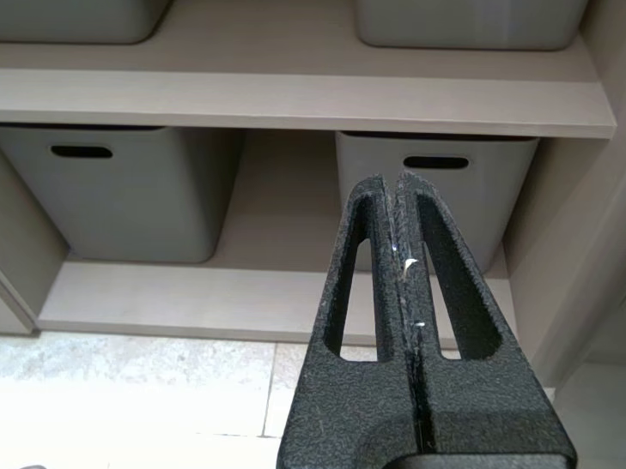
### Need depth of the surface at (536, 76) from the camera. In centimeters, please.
53.5 cm

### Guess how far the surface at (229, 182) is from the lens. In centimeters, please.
96.7 cm

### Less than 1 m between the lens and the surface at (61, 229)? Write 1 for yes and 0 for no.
1

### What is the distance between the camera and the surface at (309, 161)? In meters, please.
1.040 m

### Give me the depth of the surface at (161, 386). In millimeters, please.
828 mm

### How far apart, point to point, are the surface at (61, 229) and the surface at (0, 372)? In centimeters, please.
22.9 cm

